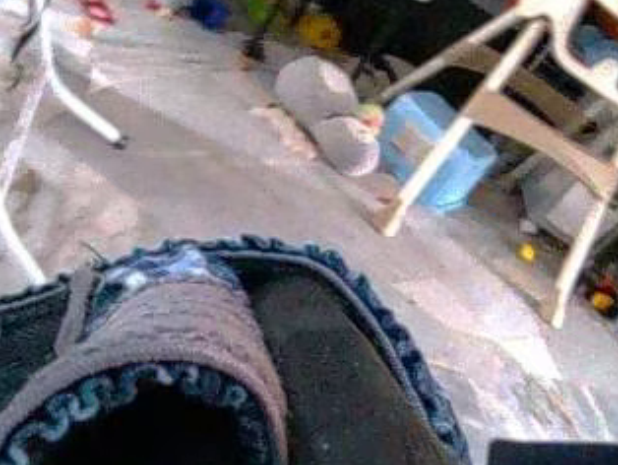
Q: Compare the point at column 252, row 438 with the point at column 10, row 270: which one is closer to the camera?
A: The point at column 252, row 438.
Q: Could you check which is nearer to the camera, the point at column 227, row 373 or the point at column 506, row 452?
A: The point at column 227, row 373.
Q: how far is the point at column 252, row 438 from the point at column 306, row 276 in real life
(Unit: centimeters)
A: 3.8cm.
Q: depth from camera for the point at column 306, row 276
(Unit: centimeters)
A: 9.5cm.
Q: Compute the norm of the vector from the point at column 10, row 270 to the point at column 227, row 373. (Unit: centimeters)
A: 118.2cm.
